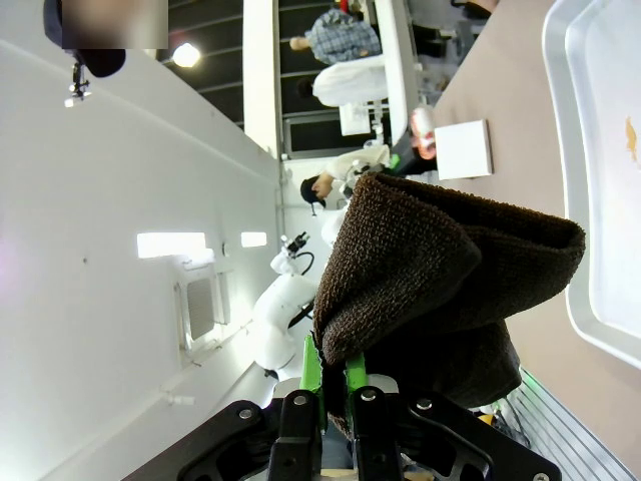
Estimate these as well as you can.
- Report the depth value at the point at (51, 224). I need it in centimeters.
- 155.4 centimeters.
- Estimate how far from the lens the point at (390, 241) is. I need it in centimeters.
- 10.7 centimeters.
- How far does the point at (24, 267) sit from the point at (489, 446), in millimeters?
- 1955 millimeters.
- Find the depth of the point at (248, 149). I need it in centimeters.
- 445.0 centimeters.
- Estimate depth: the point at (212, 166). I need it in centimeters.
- 348.5 centimeters.
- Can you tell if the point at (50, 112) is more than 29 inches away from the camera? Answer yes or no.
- Yes.
